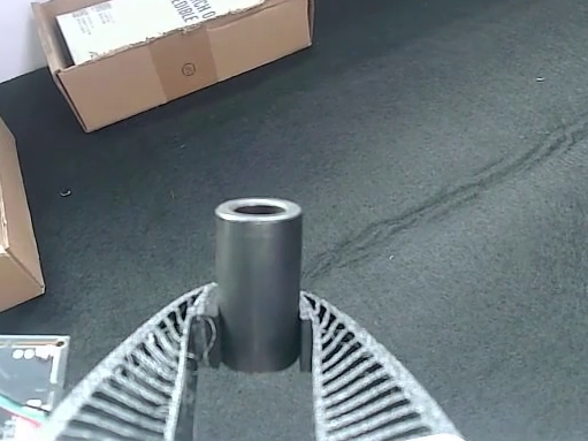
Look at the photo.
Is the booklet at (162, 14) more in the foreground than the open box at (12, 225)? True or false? False
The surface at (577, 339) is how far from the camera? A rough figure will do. 24 centimetres
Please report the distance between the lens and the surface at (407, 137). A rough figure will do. 33 centimetres
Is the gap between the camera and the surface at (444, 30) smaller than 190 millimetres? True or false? False
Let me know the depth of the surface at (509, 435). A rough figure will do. 22 centimetres
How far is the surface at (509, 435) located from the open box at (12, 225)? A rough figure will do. 27 centimetres
